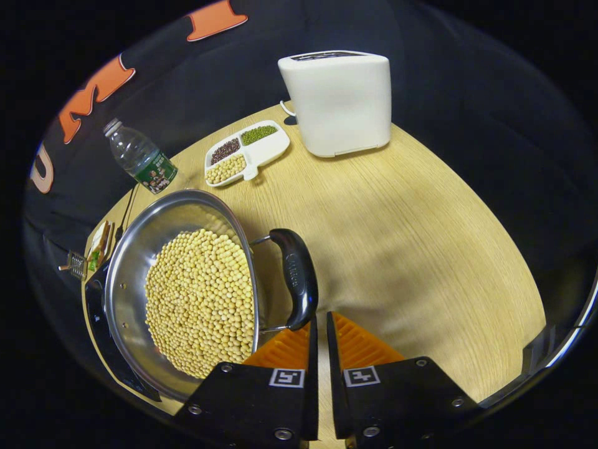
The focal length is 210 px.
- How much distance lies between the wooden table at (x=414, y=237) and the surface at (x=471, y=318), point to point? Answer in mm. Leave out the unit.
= 96
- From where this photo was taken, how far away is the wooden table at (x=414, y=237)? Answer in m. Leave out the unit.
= 0.15
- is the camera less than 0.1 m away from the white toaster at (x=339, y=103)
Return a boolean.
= false
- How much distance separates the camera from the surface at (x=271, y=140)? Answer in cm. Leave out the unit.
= 26
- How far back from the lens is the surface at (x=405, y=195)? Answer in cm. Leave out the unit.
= 18
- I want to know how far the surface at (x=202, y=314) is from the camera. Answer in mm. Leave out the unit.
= 168
